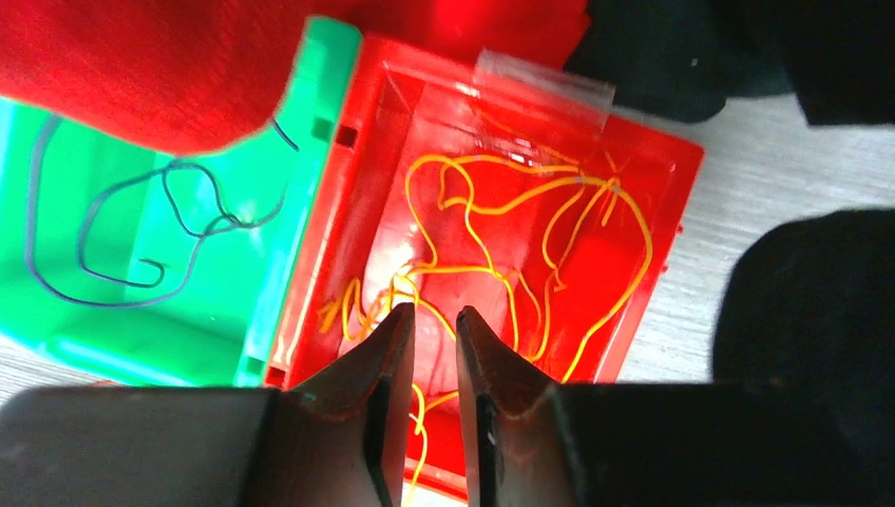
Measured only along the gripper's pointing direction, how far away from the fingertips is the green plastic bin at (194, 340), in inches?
1.4 inches
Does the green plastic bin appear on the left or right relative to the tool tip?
Left
